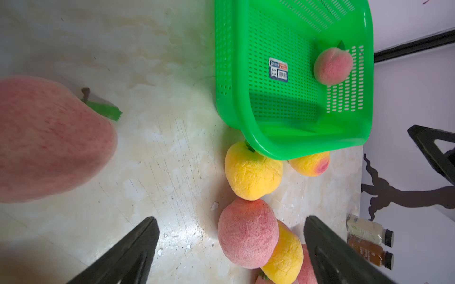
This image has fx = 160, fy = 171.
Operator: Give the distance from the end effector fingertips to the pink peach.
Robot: Around 0.109 m
